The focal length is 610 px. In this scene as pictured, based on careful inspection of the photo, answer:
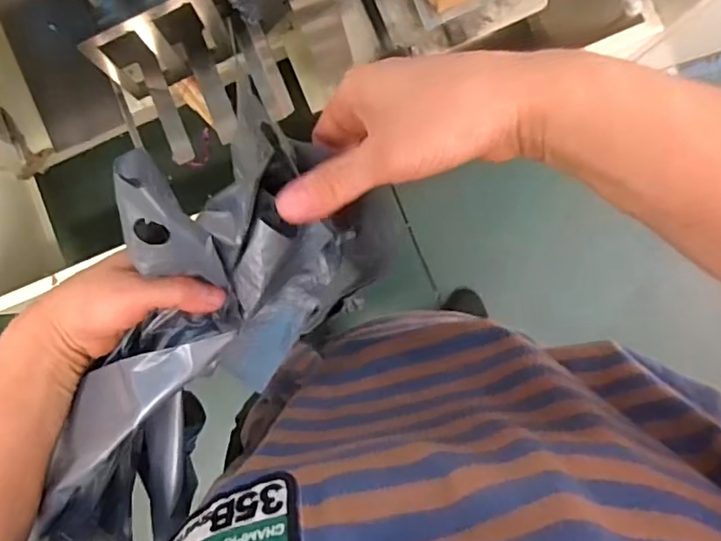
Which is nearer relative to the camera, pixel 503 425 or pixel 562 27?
pixel 503 425

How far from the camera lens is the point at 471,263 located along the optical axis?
4.169ft

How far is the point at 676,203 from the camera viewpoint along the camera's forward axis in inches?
10.89

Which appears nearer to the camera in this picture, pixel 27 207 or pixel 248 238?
pixel 248 238

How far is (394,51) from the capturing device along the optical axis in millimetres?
832

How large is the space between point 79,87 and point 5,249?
0.388m

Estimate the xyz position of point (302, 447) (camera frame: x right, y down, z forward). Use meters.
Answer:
(-0.031, 0.091, 0.311)

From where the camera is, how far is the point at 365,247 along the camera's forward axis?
1.273 m

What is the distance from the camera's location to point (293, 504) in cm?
26.4

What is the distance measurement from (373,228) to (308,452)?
0.981 metres

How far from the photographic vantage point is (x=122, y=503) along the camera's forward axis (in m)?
0.364

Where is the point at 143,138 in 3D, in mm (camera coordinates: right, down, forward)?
(-329, -201, 872)

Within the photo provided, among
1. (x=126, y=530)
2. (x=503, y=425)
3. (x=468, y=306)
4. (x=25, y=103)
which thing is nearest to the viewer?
(x=503, y=425)

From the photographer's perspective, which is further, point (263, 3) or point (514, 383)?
point (263, 3)

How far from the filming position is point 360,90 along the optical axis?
28.7 centimetres

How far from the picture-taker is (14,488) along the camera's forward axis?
31.9 centimetres

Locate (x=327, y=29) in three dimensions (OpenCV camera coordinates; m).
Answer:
(-0.047, -0.314, 0.795)

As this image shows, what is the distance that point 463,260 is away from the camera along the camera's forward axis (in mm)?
1275

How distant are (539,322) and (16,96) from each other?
1088mm

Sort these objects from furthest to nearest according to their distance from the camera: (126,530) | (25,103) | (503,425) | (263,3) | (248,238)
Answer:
1. (25,103)
2. (263,3)
3. (126,530)
4. (248,238)
5. (503,425)

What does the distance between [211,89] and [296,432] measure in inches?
26.77

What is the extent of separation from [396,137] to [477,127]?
32 mm

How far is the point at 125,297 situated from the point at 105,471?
0.115 metres
